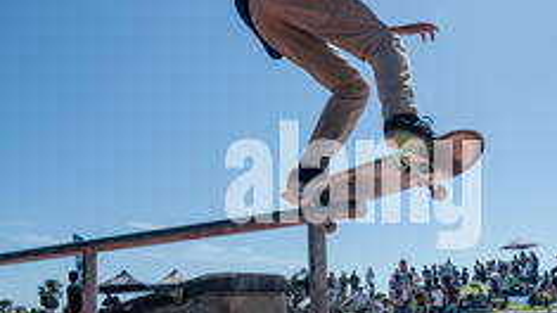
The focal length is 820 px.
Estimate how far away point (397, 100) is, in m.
2.90
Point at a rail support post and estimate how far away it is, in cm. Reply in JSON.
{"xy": [318, 302], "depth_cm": 315.1}
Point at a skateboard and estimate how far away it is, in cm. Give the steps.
Pixel: (392, 176)
Endpoints: (302, 209), (482, 143)
Apparent span = √((482 − 302)² + (209 − 143)²) = 192 px
Actual span ≈ 72.4 cm
Depth = focal length × actual span / apparent span = 820 × 72.4 / 192 = 309.2 cm
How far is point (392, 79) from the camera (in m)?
2.93
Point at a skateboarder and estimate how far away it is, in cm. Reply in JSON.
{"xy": [330, 5], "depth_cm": 301.6}
